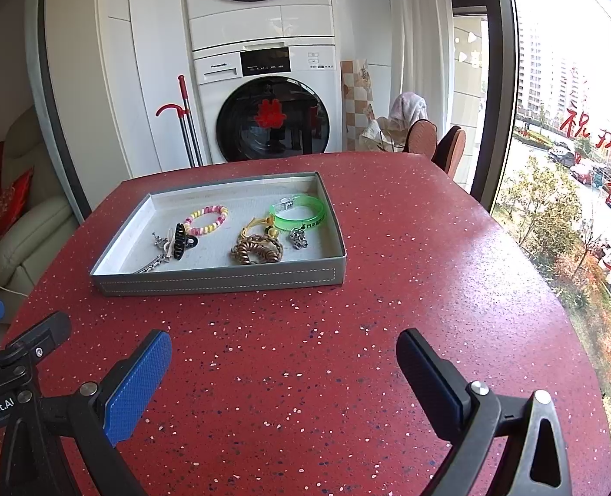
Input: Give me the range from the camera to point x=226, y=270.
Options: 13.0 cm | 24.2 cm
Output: 24.2 cm
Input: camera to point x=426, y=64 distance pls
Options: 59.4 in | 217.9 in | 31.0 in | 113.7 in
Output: 31.0 in
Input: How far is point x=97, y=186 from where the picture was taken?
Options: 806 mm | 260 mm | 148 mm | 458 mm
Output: 806 mm
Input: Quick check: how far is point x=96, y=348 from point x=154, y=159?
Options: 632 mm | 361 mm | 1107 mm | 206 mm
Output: 1107 mm
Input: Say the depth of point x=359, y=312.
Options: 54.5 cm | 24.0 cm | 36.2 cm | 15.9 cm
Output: 24.0 cm
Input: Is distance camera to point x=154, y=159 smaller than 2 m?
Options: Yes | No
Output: Yes
